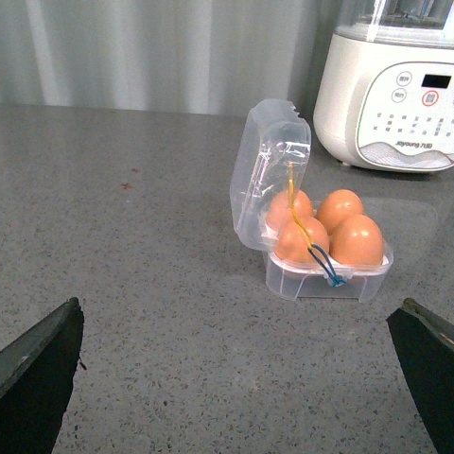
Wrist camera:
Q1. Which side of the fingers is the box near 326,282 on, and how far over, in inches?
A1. right by 3.5

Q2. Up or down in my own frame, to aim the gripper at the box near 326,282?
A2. down

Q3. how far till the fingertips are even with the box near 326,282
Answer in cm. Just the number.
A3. 16.0

